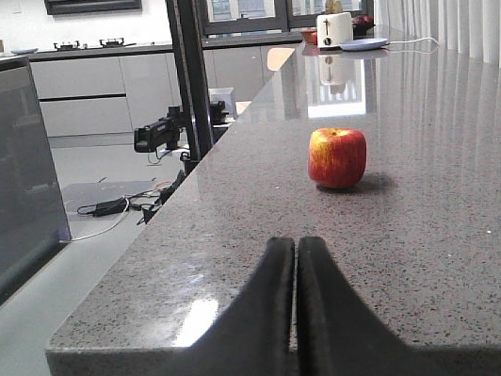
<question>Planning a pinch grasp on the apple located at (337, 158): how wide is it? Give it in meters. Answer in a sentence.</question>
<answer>The width of the apple located at (337, 158) is 0.064 meters.</answer>
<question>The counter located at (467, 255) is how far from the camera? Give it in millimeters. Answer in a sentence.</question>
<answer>The distance from the camera to the counter located at (467, 255) is 374 millimeters.</answer>
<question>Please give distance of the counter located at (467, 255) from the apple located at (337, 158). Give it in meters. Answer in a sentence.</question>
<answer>The distance separating the counter located at (467, 255) and the apple located at (337, 158) is roughly 0.177 meters.</answer>
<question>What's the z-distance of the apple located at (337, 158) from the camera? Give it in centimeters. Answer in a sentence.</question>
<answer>The range from the camera to the apple located at (337, 158) is 50.4 centimeters.</answer>
